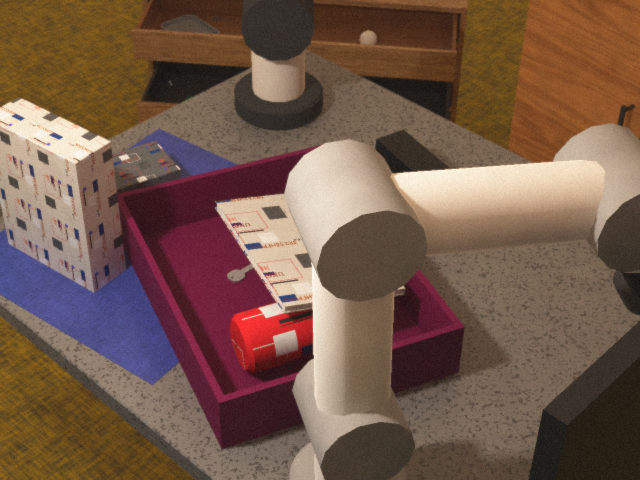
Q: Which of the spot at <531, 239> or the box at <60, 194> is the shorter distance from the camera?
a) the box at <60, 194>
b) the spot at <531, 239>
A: b)
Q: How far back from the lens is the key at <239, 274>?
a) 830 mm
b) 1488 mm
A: b)
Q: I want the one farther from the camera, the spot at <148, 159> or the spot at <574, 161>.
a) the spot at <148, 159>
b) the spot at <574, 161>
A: a)
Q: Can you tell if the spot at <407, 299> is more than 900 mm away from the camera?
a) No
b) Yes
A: b)
